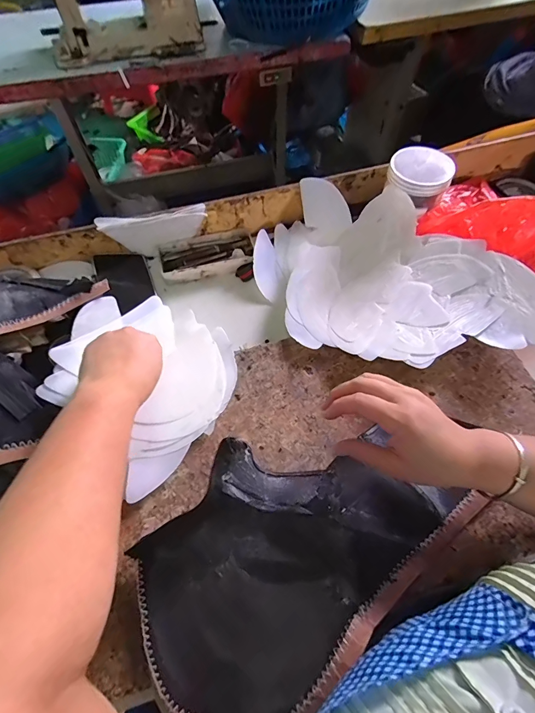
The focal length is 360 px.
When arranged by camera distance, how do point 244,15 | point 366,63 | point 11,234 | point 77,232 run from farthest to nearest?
point 11,234 > point 366,63 > point 244,15 > point 77,232

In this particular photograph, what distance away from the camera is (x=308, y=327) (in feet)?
1.527

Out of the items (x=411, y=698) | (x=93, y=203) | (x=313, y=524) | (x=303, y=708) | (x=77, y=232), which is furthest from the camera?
(x=93, y=203)

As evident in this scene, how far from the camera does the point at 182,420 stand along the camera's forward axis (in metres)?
0.408

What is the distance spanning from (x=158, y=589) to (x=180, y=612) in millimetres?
26

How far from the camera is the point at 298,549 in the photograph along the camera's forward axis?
0.329m

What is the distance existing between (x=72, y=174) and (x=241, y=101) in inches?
31.65

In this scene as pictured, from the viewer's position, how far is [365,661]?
0.784 ft

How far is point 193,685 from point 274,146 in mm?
1860

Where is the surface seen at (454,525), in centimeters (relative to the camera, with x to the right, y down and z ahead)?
(18.3, 16.6, 35.5)

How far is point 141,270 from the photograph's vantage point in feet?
1.848

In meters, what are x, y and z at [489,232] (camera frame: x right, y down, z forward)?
(0.298, -0.166, 0.485)

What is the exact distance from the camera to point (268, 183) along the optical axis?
1.775 meters

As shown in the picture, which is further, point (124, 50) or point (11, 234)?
point (11, 234)

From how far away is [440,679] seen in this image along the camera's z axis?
0.207m

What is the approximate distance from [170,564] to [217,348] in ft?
0.783

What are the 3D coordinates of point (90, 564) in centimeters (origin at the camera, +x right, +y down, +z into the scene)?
(-10.7, 12.6, 21.9)

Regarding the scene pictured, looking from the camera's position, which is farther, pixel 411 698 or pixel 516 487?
pixel 516 487

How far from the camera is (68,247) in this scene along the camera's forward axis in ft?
1.774

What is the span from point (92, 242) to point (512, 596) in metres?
0.615

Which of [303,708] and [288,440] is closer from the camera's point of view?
[303,708]

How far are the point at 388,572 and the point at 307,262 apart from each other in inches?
15.44

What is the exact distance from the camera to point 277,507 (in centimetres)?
34.4
